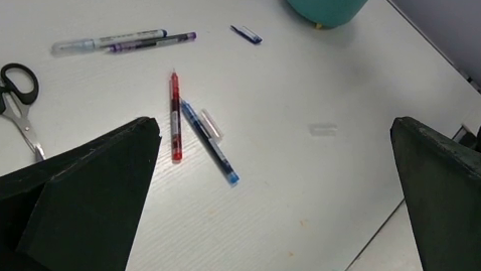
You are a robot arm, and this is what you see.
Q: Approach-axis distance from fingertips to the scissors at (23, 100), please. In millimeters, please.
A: 152 mm
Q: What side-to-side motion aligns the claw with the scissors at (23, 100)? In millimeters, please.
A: left by 261 mm
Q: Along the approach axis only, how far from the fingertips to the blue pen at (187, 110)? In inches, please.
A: 7.3 in
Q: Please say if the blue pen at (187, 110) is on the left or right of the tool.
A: left
